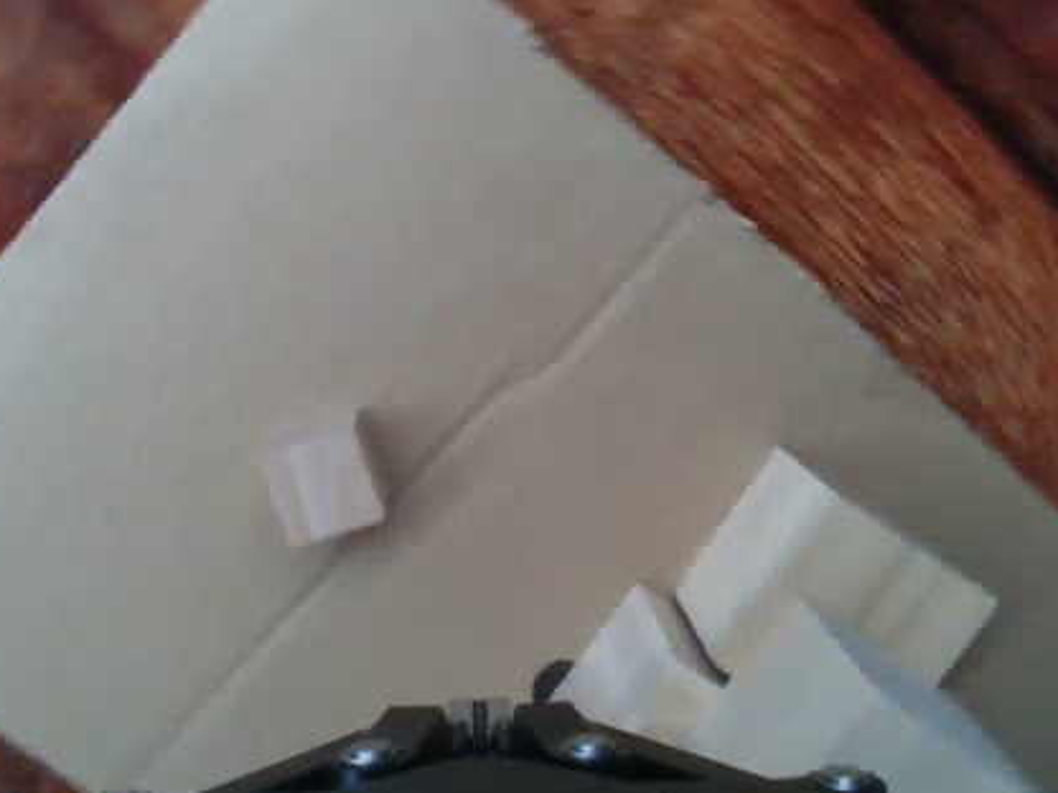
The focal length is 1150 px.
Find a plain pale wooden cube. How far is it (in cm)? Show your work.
Position in the image: (321, 474)
Edges: (272, 501), (375, 464)
Size in the image = √((375 - 272)² + (501 - 464)²) = 109 px
Physical size ≈ 3.3 cm
Depth = focal length · physical size / size in the image = 1150 · 3.3 / 109 = 34.8 cm
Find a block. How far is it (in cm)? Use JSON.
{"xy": [794, 545], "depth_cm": 33.7}
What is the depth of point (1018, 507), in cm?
39.4
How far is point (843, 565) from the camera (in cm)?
32.8
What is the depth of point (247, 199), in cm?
35.2
